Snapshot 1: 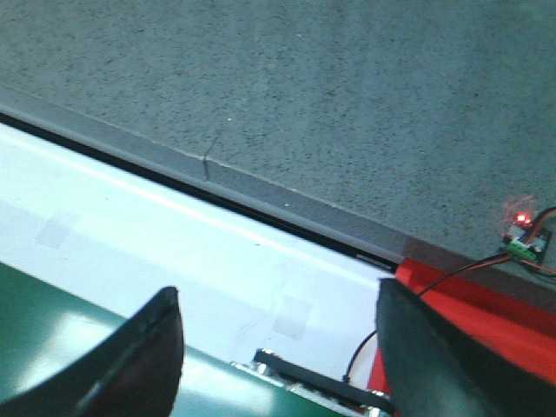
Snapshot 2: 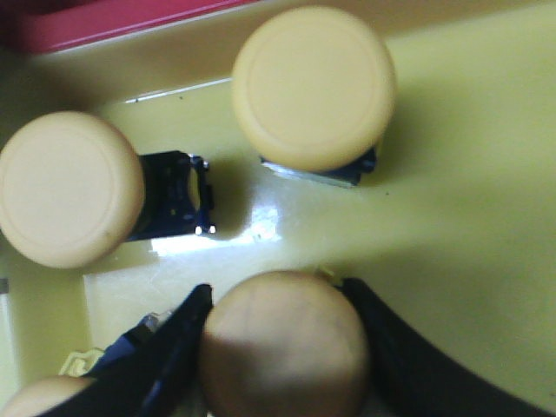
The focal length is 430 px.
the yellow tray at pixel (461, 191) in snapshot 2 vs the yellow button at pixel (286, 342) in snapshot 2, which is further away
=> yellow tray
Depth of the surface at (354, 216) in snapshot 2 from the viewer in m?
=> 0.170
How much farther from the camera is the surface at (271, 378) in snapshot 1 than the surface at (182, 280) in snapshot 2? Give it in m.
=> 0.176
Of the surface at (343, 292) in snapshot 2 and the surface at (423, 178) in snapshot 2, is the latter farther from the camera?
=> yes
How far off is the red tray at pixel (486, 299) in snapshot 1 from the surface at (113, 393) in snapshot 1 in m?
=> 0.427
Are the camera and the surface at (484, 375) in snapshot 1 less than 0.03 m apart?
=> no
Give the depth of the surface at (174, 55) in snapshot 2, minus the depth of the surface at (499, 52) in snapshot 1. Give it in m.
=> -0.366
